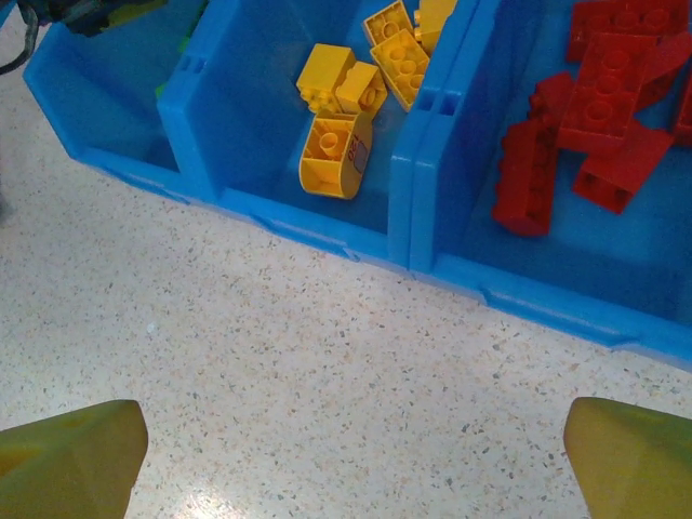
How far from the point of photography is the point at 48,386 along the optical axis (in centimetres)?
36.3

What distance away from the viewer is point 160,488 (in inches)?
11.96

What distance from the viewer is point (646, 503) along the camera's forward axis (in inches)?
2.75

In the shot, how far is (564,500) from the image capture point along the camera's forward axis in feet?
0.746

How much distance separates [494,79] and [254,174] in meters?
0.172

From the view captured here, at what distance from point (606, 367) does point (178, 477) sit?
291 mm

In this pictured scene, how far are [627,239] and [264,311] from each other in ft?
0.800

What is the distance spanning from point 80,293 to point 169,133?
0.208 m

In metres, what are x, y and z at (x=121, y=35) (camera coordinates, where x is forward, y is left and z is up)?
(0.346, 0.187, 0.189)

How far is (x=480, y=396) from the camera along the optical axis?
25.5 centimetres

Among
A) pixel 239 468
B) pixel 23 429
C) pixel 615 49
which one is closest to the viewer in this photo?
pixel 23 429

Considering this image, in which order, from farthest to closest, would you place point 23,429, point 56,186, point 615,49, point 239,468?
1. point 56,186
2. point 239,468
3. point 615,49
4. point 23,429

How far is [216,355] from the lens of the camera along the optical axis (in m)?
0.319

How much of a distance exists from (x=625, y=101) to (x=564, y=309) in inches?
4.60

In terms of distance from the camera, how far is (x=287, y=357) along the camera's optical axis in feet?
0.987

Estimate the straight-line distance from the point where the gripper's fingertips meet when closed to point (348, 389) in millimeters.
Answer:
194

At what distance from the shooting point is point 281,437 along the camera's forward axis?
0.286 metres

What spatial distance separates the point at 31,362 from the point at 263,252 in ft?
0.797

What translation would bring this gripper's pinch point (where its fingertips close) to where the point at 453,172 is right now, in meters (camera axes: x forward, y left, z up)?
(0.115, -0.051, 0.080)

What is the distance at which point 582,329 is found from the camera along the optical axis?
21.6 cm

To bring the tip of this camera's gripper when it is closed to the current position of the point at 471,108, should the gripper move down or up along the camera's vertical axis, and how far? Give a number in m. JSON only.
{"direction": "up", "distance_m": 0.110}

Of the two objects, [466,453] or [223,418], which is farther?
[223,418]

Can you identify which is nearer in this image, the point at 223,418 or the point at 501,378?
the point at 501,378

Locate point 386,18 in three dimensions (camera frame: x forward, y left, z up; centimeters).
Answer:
(32.3, -3.0, 18.9)

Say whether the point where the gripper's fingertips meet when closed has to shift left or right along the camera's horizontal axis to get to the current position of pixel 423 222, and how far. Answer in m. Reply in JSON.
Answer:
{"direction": "right", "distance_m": 0.036}

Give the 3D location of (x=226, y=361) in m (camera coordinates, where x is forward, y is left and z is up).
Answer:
(0.315, 0.090, -0.073)

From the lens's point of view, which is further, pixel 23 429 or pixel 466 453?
pixel 466 453
